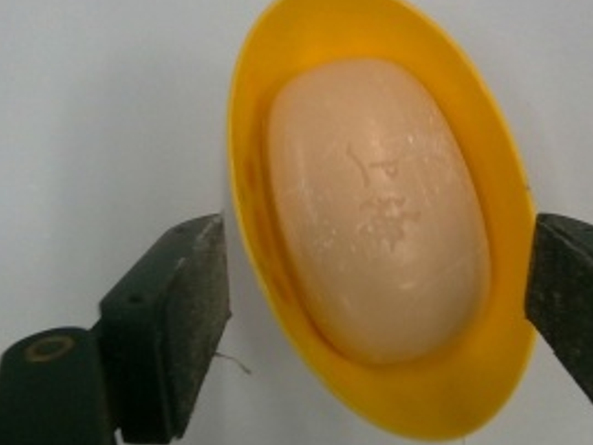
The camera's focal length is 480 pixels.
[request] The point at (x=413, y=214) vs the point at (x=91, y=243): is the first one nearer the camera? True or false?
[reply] True.
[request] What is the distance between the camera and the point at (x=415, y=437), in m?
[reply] 0.105 metres.
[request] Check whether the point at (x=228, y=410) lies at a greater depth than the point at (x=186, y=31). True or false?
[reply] False.
